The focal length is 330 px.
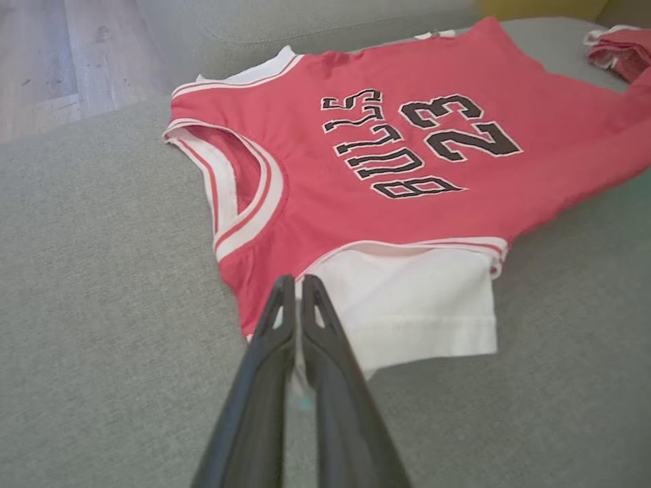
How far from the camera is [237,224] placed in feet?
0.73

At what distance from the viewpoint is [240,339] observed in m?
0.19

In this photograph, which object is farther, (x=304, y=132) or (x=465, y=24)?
(x=465, y=24)

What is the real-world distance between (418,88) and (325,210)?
0.20m

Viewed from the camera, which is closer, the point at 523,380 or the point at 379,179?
the point at 523,380

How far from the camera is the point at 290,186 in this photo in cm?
25.1

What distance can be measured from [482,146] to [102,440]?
34.3 cm

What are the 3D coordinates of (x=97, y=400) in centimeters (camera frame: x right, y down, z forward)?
(-12.3, 8.5, 16.3)

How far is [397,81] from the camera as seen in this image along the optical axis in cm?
35.9

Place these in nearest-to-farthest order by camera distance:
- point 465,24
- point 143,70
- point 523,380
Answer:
point 523,380 < point 465,24 < point 143,70

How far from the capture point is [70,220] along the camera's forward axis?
0.23 m

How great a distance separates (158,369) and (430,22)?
2.295ft

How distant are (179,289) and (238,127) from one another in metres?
0.16

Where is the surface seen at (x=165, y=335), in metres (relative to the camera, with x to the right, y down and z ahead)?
(-0.095, 0.054, 0.186)

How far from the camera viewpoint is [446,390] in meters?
0.19

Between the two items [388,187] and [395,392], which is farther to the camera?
[388,187]

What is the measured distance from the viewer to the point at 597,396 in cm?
20.5

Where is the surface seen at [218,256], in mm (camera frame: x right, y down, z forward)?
(-70, 8, 209)

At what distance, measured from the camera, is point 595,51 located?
0.42 meters

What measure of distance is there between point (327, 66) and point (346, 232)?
0.785 feet

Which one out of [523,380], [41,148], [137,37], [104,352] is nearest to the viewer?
[104,352]

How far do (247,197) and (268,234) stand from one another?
4.0cm

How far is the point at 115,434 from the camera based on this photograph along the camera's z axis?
0.16m
